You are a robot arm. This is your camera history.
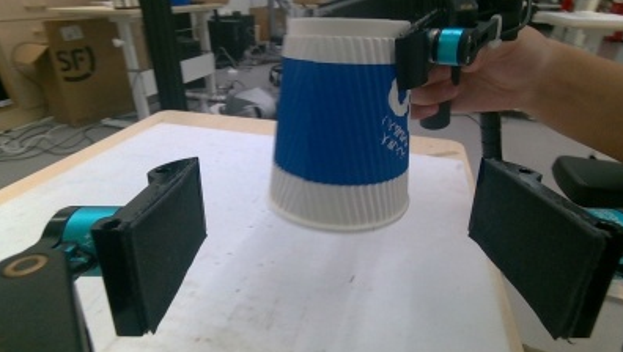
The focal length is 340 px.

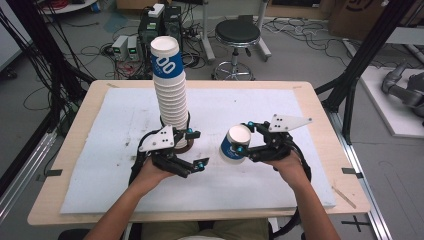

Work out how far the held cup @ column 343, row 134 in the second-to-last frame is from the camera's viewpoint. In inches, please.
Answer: 5.6
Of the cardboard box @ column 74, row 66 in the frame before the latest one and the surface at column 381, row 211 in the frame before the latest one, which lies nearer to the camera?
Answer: surface at column 381, row 211 in the frame before the latest one
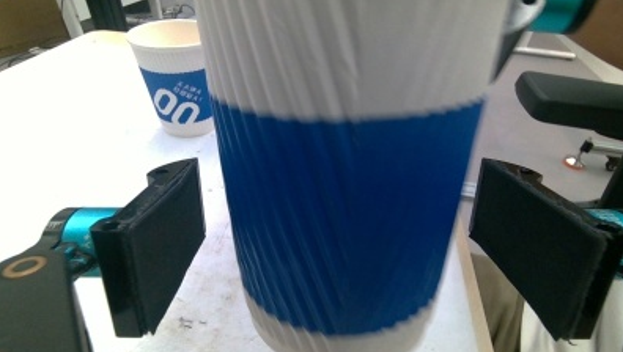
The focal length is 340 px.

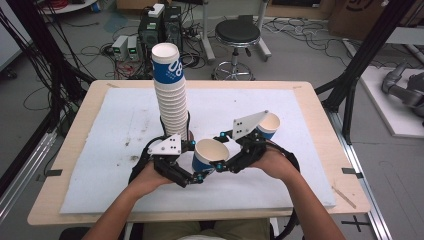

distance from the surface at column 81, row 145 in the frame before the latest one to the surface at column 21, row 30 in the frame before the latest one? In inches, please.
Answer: 94.5
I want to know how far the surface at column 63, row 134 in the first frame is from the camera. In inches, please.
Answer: 84.1
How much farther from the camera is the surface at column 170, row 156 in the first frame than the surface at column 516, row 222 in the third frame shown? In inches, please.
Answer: 15.6
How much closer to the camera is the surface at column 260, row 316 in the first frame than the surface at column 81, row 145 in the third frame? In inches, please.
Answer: 2.4
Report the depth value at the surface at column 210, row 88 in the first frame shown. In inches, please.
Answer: 107.3
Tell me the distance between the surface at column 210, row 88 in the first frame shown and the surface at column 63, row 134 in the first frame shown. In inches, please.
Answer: 41.7
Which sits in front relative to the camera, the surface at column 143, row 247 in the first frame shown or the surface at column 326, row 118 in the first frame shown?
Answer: surface at column 143, row 247 in the first frame shown
